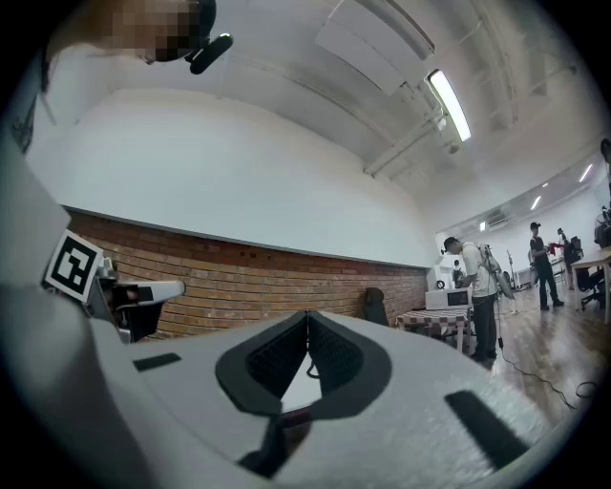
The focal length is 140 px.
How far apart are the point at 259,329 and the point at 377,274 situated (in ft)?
5.773

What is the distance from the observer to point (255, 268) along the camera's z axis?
968 millimetres

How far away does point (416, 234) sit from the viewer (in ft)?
7.347

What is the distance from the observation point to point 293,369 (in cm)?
8.5

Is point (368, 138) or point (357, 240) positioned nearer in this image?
point (357, 240)

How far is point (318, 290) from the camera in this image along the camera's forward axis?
114.9cm

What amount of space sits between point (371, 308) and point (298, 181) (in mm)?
1329

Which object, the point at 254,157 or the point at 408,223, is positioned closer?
the point at 254,157

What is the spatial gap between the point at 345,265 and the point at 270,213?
2.789 feet

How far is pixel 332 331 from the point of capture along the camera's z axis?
0.251ft

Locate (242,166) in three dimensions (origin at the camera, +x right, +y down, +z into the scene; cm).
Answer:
(-50.2, -58.9, 100.1)

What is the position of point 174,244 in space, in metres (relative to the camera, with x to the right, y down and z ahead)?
(-0.861, 0.021, 0.739)

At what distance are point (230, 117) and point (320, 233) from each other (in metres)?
1.460

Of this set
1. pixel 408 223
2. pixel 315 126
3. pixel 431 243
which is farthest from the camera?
pixel 431 243

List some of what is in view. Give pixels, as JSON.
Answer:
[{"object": "checked table", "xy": [433, 320]}, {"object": "standing person", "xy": [475, 286]}]

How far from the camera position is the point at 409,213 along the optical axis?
91.91 inches

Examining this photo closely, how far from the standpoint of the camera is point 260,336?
0.069 metres

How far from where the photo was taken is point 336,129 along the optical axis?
5.393ft
